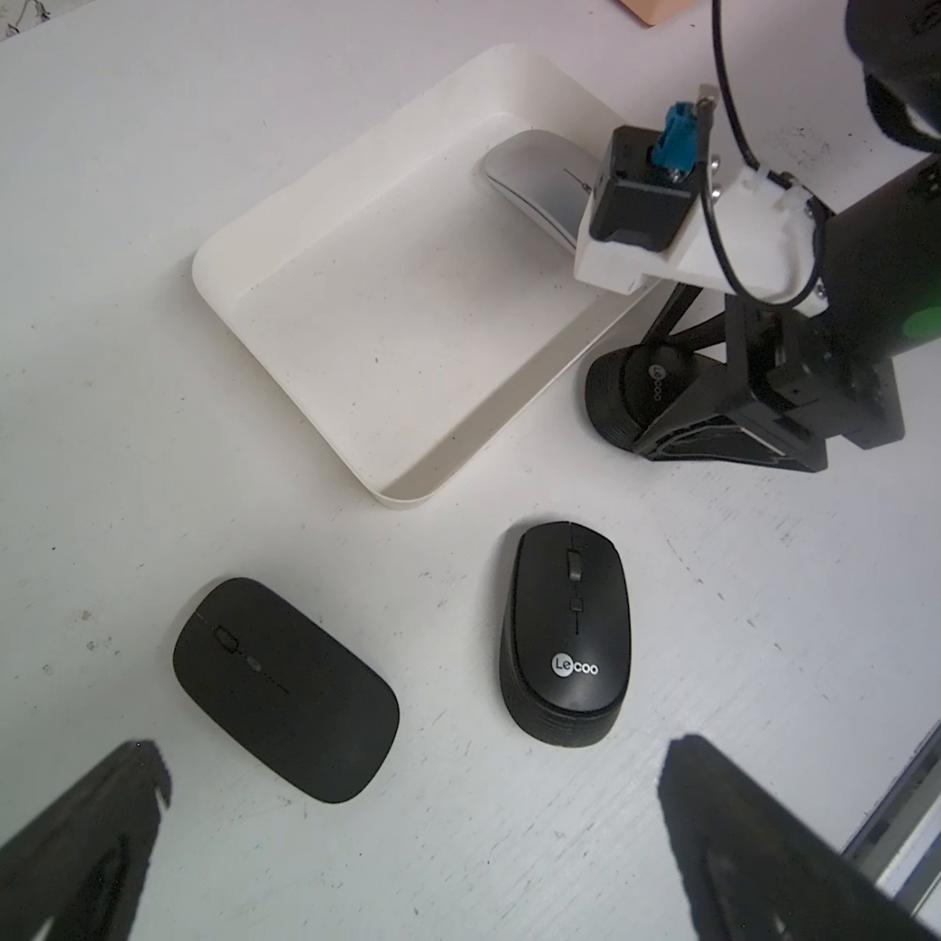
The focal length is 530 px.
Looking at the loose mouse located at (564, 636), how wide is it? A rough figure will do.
6 cm.
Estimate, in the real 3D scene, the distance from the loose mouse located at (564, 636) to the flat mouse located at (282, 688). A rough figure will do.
13 cm.
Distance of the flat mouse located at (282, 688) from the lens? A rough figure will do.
24 cm.
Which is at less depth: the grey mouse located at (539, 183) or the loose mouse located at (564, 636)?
The loose mouse.
